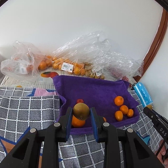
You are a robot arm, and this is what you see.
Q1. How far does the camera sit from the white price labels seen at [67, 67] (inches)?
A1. Close to 14.4 inches.

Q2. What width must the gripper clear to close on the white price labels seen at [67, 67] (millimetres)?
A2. I'd estimate 39 millimetres.

